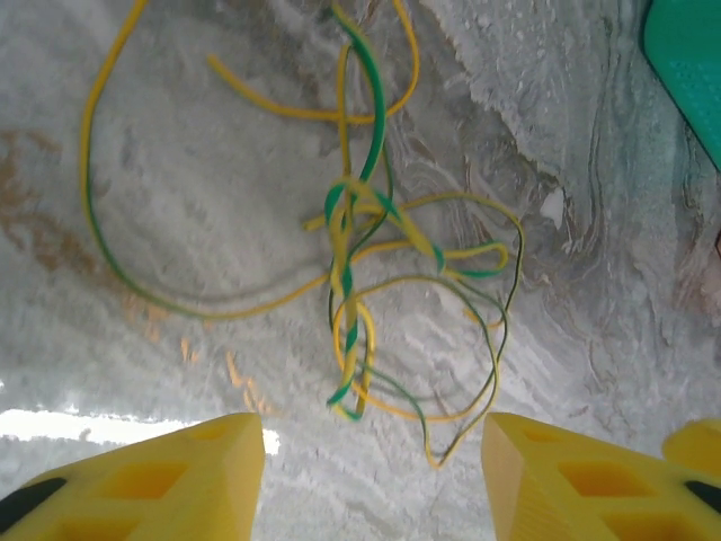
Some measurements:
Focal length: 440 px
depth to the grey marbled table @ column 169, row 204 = 11.7 cm
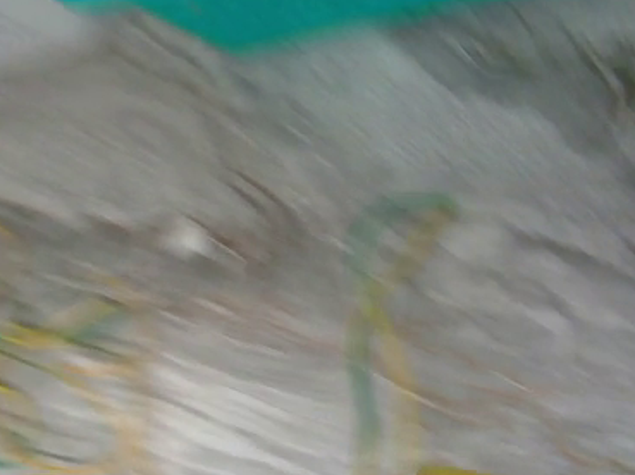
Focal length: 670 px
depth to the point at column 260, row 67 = 34.3 cm
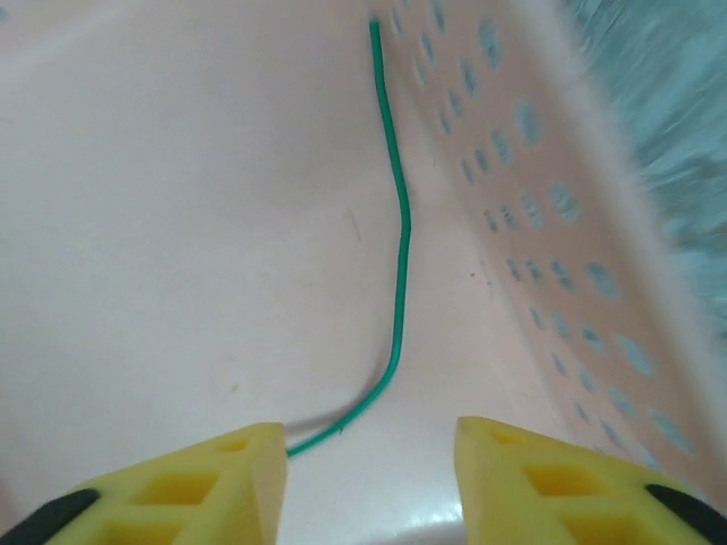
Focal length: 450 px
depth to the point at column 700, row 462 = 7.2 cm
